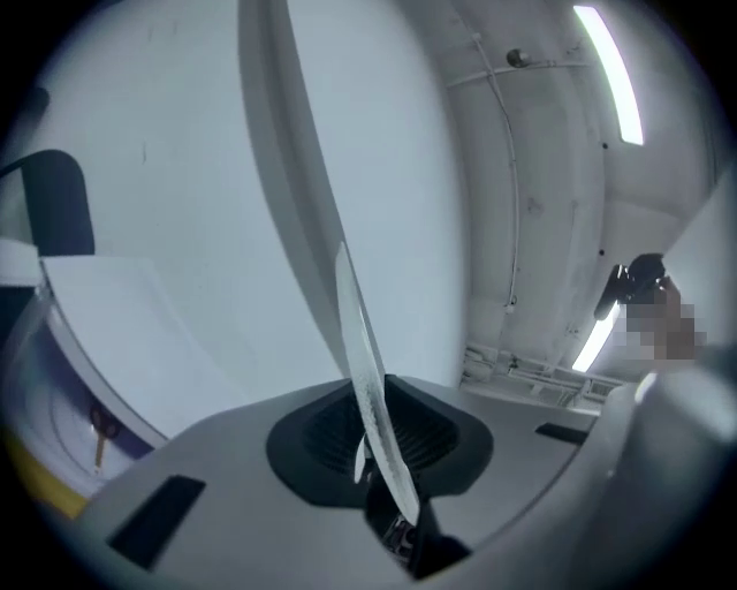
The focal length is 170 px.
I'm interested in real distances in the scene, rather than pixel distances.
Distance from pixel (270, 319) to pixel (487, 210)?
202.0 centimetres

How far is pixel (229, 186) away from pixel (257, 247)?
22.1 centimetres

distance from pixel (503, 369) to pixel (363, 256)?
280.2 centimetres

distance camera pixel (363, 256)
64.0 centimetres

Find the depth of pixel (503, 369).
211.1 centimetres

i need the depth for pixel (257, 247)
51.1 centimetres

